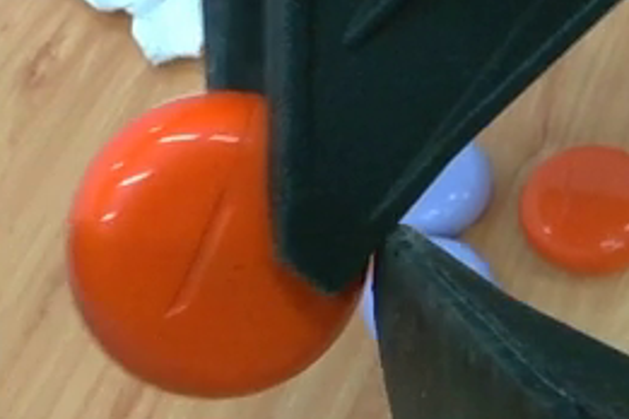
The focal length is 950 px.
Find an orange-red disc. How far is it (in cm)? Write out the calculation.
Pixel: (191, 302)
Opposite edges: (128, 125), (267, 386)
Apparent span = √((267 - 128)² + (386 - 125)²) = 296 px
Actual span ≈ 4.6 cm
Distance = focal length × actual span / apparent span = 950 × 4.6 / 296 = 14.8 cm
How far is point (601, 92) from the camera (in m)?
0.377
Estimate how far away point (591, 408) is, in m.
0.074
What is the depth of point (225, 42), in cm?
15.8
